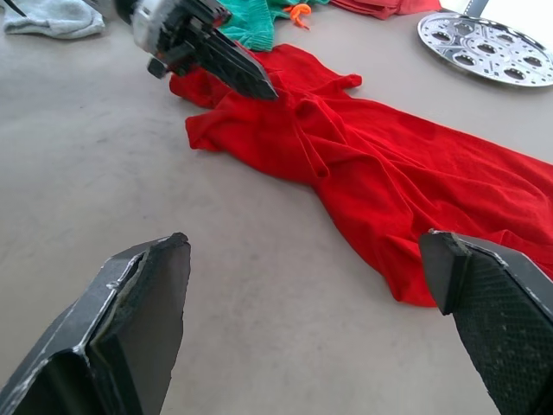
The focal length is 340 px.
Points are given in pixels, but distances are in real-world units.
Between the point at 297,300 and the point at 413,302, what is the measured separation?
78mm

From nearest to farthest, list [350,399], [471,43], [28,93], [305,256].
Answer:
[350,399], [305,256], [28,93], [471,43]

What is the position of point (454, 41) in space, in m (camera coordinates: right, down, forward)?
(0.266, -0.244, 0.496)

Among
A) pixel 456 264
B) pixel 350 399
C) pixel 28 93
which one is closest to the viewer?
pixel 456 264

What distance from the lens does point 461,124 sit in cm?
37.0

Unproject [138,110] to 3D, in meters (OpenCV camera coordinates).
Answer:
(-0.134, -0.093, 0.327)

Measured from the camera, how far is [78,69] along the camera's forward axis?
1.175 feet

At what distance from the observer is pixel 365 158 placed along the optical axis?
0.912 ft

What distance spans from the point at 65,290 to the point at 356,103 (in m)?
0.314

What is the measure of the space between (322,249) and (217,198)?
0.092m

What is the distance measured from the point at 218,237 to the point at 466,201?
21.5 cm

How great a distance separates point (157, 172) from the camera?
0.280 m

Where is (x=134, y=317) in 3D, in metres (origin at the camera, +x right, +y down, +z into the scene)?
(-0.027, 0.021, 0.063)

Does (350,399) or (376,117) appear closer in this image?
(350,399)

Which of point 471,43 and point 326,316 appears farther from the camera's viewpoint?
point 471,43

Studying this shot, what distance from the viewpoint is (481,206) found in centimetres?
29.1

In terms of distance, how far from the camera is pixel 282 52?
0.415 meters

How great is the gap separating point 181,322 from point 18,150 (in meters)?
0.276

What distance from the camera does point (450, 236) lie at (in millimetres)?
89

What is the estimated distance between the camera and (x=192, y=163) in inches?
11.39

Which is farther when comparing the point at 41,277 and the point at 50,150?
the point at 50,150

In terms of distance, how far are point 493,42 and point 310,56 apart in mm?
316

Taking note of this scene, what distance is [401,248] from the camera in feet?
0.771
